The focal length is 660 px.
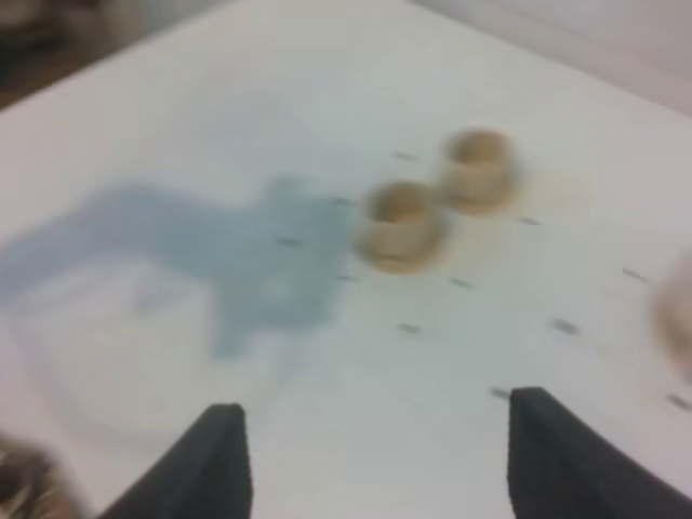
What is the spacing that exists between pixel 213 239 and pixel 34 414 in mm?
193

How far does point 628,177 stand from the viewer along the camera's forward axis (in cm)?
56.2

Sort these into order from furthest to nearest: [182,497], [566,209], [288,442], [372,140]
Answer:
[372,140] > [566,209] > [288,442] > [182,497]

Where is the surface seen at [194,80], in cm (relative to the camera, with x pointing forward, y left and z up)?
(74.8, 17.5, 20.4)

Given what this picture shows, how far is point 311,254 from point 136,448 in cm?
19.9

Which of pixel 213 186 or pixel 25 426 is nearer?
pixel 25 426

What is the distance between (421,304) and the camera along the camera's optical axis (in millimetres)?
496

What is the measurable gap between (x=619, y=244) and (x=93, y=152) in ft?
1.66

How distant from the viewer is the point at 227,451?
0.10 metres

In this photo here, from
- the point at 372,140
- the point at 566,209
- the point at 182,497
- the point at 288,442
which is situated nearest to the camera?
the point at 182,497

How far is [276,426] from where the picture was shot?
17.35 inches

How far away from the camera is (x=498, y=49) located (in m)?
0.72

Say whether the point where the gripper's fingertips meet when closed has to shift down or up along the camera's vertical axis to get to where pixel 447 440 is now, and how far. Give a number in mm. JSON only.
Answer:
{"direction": "down", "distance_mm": 84}

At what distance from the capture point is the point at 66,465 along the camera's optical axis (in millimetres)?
439

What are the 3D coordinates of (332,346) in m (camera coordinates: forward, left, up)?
(0.480, 0.012, -0.062)

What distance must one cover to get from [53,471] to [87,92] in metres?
0.47

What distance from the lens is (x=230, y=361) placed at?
18.92 inches

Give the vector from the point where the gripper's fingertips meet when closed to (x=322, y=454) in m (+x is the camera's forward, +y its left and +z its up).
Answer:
(0.304, 0.019, -0.094)

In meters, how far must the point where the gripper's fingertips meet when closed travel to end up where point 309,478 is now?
0.31

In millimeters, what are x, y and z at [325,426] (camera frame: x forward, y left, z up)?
(436, 15, -109)

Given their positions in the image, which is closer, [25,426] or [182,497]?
[182,497]

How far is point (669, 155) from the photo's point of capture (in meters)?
0.57

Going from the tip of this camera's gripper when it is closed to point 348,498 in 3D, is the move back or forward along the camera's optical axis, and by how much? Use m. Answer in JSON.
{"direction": "forward", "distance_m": 0.282}

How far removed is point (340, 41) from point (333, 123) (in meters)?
0.16

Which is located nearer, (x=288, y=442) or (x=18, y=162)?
(x=288, y=442)

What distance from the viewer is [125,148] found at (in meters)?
0.67

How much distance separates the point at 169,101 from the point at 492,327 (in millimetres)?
449
